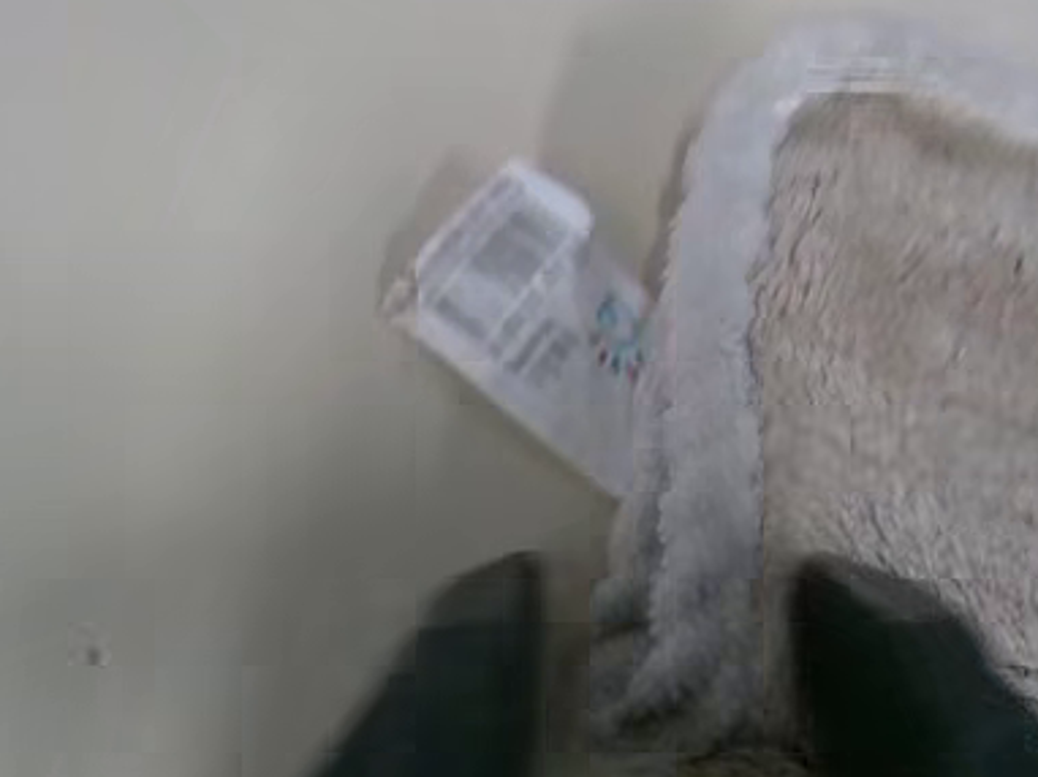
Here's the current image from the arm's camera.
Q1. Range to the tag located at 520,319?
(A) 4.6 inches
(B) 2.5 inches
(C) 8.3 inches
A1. (A) 4.6 inches

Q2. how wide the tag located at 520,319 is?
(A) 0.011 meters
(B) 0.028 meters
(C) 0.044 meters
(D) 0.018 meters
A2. (B) 0.028 meters

